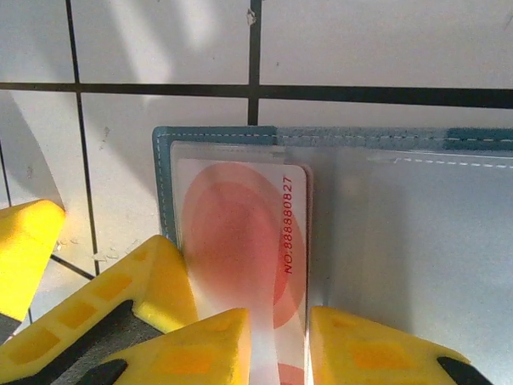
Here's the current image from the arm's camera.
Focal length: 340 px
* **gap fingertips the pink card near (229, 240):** 31 mm
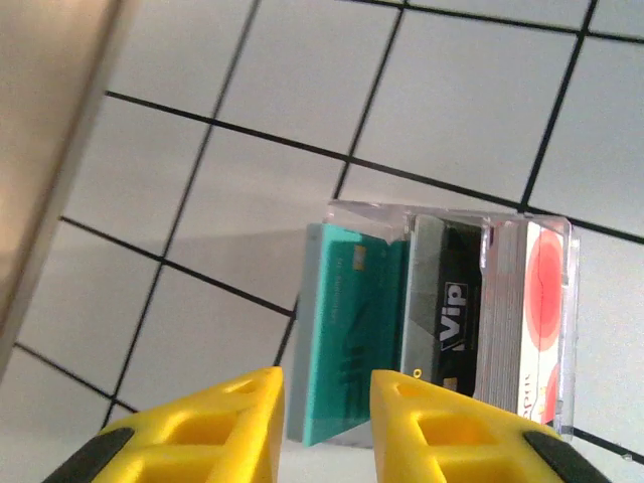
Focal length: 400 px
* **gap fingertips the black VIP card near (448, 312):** 94 mm
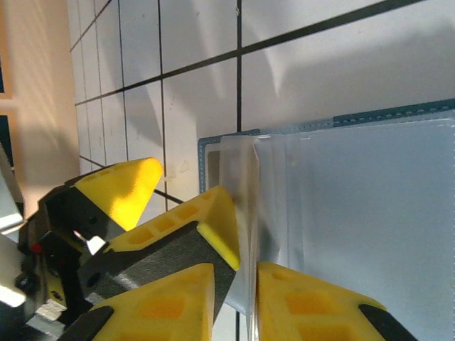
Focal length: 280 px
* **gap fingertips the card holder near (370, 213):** 51 mm
